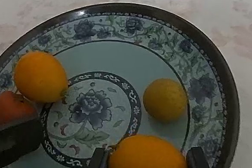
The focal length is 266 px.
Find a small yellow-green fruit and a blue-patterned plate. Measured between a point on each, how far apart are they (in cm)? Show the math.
Small yellow-green fruit: at (164, 99), depth ≈ 14.1 cm
Blue-patterned plate: at (206, 64), depth ≈ 15.9 cm
Difference in the image plane ≈ 3.4 cm
Depth difference = 15.9 - 14.1 = 1.8 cm
Distance = sqrt(difference in the image plane^2 + depth difference^2) = sqrt(3.4^2 + 1.8^2) = 3.8 cm
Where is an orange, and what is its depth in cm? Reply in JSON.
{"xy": [39, 75], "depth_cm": 14.9}
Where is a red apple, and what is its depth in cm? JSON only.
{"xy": [8, 108], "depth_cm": 14.0}
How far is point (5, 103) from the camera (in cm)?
14.1
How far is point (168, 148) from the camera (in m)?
0.108
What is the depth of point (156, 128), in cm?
15.0
